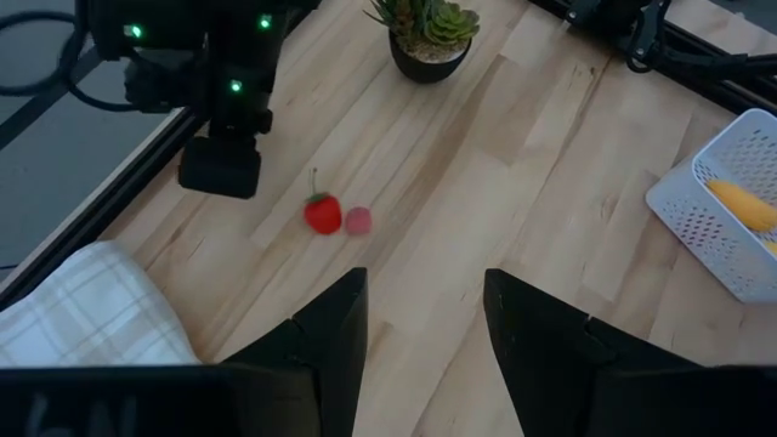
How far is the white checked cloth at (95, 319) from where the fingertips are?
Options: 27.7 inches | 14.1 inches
14.1 inches
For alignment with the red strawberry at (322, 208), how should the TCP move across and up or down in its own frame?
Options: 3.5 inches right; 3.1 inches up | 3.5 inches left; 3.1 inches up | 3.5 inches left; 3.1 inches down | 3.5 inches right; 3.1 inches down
3.5 inches left; 3.1 inches down
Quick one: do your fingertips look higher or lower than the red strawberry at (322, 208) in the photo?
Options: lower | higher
lower
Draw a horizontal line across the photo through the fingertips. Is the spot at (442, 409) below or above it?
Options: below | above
below
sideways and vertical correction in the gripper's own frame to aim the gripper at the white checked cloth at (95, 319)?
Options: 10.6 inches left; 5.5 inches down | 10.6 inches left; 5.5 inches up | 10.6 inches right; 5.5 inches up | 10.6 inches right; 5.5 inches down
10.6 inches left; 5.5 inches down
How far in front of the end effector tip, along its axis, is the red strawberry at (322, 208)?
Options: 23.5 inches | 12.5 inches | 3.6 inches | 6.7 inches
12.5 inches
